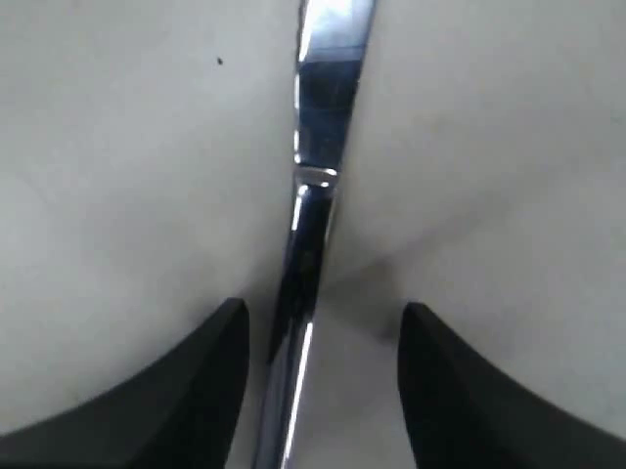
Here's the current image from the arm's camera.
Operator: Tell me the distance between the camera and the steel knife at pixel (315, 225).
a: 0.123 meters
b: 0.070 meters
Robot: a
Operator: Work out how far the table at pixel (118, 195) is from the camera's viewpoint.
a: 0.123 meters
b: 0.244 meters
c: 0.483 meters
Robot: a
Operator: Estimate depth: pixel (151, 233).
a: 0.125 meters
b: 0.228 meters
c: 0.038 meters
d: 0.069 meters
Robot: a
